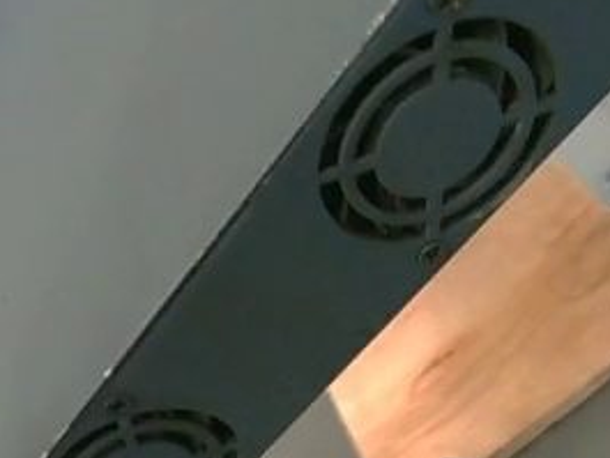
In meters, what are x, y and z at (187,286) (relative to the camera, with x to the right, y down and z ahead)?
(-0.018, 0.009, 0.137)

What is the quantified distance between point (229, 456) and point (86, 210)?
0.054 metres

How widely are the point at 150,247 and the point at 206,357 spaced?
0.067ft

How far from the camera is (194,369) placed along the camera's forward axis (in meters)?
0.149

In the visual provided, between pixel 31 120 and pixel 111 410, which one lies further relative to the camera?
pixel 31 120

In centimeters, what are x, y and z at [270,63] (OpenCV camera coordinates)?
(-0.5, -2.4, 13.6)

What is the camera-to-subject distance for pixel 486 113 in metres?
0.137

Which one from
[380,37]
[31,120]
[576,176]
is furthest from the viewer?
[576,176]

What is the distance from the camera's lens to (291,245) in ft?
0.457

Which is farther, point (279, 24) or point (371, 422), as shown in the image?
point (371, 422)

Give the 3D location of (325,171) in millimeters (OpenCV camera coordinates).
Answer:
(3, -8, 133)

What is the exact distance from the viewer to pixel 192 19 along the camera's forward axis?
158mm

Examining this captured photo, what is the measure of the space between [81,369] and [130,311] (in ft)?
0.050

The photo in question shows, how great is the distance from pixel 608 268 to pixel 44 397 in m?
0.328

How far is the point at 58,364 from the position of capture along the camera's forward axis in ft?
0.510

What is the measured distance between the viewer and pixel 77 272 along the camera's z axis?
161 mm

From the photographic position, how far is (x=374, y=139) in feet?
0.437

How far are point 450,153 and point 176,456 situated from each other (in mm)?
73

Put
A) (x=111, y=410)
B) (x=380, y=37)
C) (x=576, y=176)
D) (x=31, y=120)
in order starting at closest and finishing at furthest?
(x=380, y=37) → (x=111, y=410) → (x=31, y=120) → (x=576, y=176)

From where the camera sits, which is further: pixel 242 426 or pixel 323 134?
pixel 242 426

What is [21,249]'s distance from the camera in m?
0.182

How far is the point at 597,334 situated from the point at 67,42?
302 millimetres

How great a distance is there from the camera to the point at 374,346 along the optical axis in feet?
1.650
